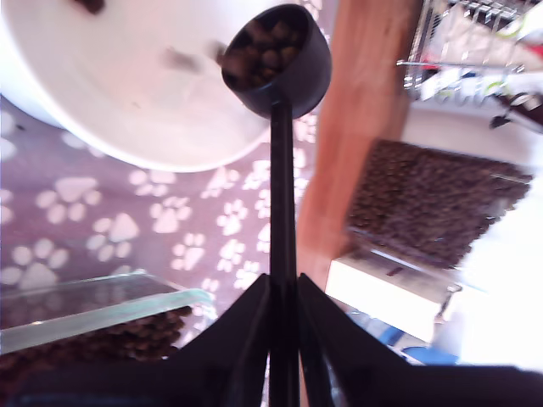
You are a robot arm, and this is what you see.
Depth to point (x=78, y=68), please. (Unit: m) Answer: 0.156
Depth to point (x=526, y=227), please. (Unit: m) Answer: 0.506
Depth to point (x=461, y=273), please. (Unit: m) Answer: 0.546
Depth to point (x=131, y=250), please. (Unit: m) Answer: 0.258
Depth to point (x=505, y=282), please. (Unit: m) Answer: 0.522
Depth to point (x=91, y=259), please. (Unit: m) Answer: 0.237
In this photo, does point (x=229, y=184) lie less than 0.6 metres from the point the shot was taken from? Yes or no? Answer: Yes
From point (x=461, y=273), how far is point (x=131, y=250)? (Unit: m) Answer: 0.464
